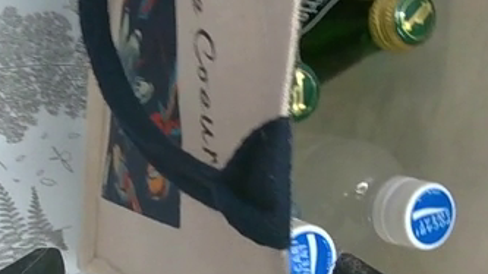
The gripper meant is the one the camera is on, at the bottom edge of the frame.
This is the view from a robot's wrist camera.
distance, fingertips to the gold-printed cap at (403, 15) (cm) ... 17
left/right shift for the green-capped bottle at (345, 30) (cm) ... right by 7
